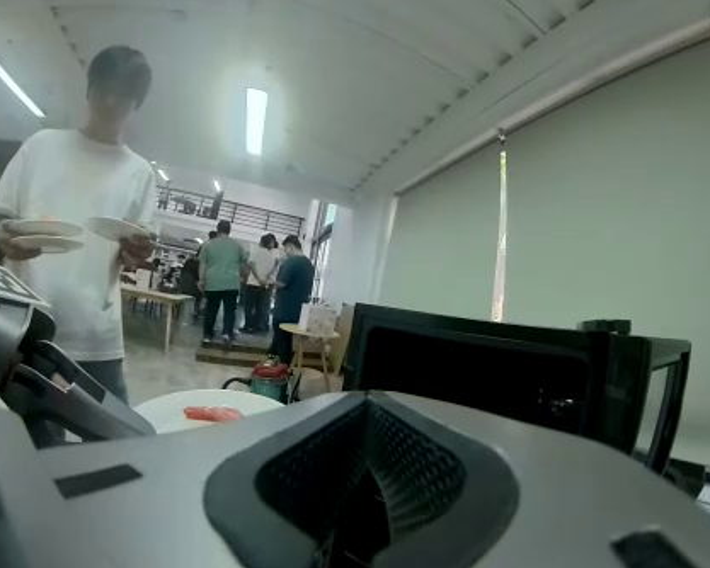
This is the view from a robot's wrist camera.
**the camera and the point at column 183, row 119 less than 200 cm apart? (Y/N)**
N

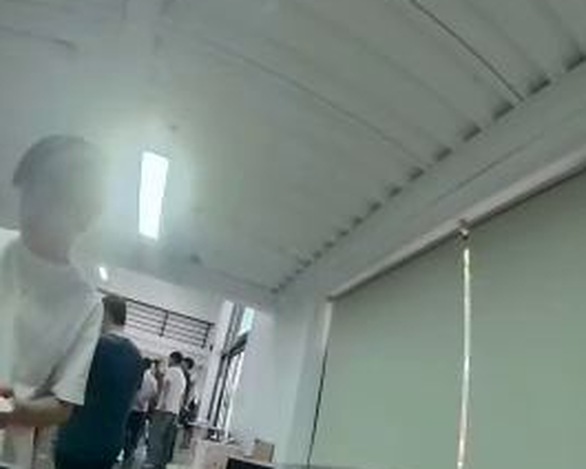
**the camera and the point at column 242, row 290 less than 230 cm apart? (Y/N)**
N

